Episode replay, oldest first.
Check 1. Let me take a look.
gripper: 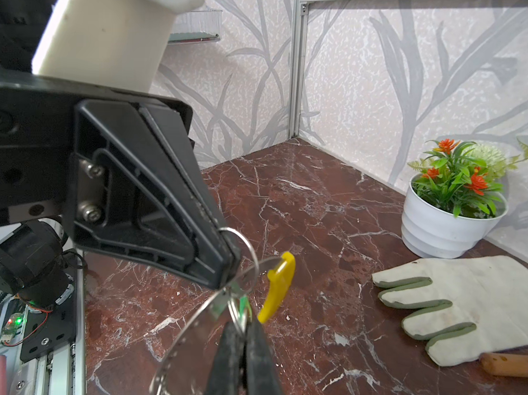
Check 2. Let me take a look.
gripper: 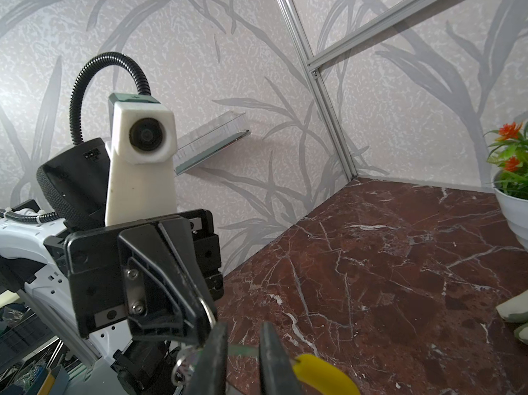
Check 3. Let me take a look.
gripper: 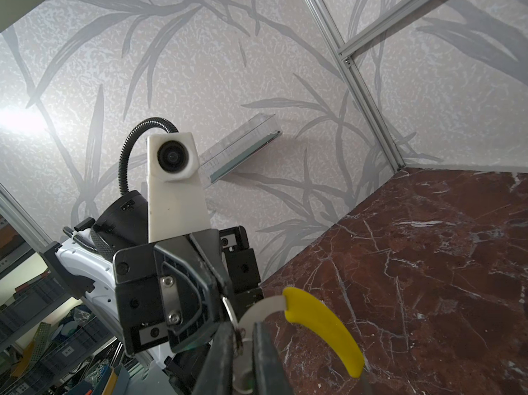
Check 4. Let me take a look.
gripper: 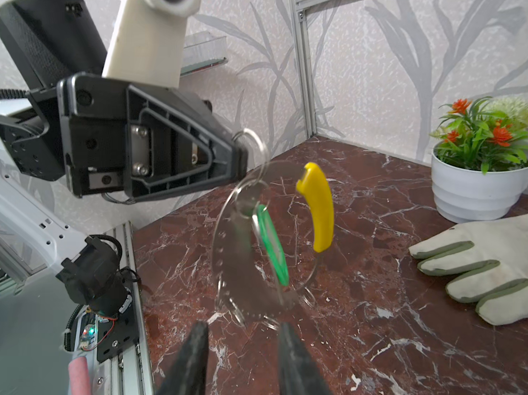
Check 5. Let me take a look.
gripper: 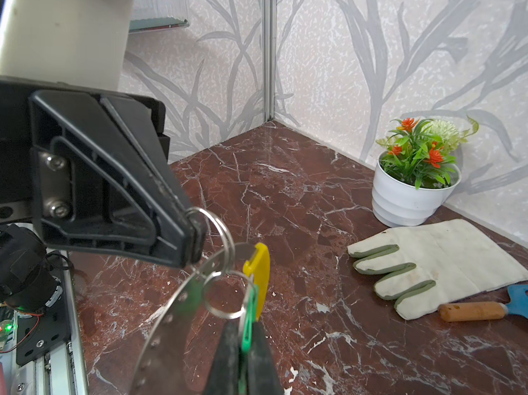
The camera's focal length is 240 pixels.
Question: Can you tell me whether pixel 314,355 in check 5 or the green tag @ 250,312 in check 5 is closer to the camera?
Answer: the green tag @ 250,312 in check 5

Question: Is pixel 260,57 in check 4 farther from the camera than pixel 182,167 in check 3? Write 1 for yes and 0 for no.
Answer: 1

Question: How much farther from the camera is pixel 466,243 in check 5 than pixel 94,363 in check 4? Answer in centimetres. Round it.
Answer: 10 cm

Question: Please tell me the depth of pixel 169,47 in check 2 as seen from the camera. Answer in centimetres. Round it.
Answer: 66 cm

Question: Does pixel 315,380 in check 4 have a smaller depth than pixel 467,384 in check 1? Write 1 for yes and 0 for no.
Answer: 1

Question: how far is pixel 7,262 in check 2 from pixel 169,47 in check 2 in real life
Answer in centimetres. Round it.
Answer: 60 cm

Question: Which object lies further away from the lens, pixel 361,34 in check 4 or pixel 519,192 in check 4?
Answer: pixel 361,34 in check 4

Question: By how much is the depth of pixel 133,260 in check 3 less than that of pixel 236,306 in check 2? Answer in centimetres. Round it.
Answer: 45 cm

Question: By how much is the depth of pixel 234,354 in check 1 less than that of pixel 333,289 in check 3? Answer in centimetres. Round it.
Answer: 49 cm

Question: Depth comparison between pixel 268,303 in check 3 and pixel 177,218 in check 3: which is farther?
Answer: pixel 177,218 in check 3

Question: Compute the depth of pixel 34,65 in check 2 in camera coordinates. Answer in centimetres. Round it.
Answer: 54 cm

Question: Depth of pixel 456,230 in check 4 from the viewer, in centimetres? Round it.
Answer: 43 cm

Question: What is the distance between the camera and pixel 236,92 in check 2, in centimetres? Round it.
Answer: 75 cm

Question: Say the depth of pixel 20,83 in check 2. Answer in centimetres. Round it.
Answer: 54 cm

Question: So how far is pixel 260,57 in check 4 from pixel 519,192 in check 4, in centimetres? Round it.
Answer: 68 cm

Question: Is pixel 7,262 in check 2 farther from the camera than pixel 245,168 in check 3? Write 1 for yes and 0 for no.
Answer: 0

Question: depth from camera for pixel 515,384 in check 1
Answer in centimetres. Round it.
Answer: 34 cm

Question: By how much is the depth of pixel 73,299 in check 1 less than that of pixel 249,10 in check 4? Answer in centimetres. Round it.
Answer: 31 cm

